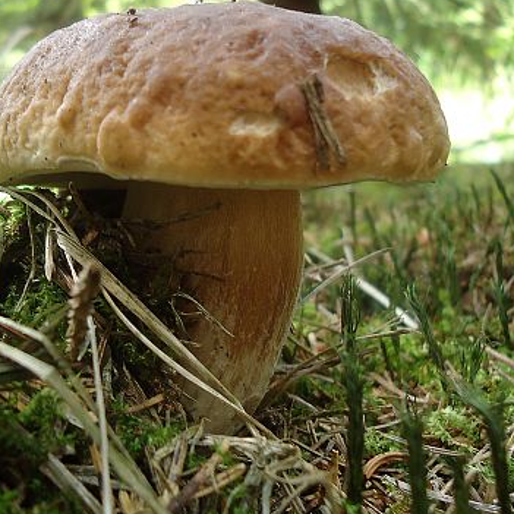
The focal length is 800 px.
From the lens, the mushroom @ (217, 151) is about 17.6 centimetres away.
Along the camera's viewing axis, the mushroom stem @ (229, 280) is 22.2 centimetres out.
